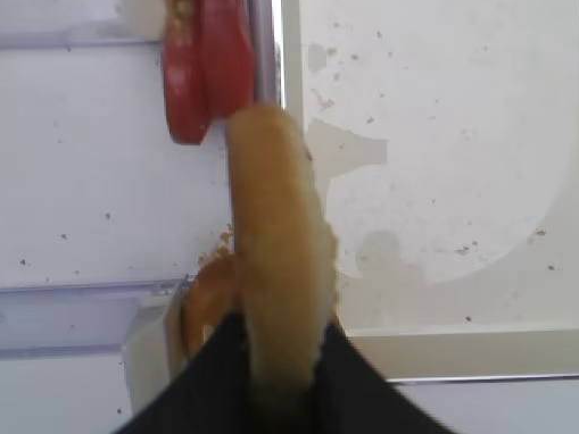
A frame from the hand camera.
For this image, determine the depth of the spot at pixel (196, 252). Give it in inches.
About 9.9 inches.
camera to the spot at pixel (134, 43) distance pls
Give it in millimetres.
228 millimetres from the camera.
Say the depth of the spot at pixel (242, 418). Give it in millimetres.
Approximately 75 millimetres.
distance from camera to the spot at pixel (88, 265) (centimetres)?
I'd say 25.3 centimetres.
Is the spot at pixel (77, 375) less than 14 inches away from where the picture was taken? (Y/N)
Y
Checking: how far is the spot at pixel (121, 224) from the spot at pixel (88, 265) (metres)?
It comes to 0.025 metres.
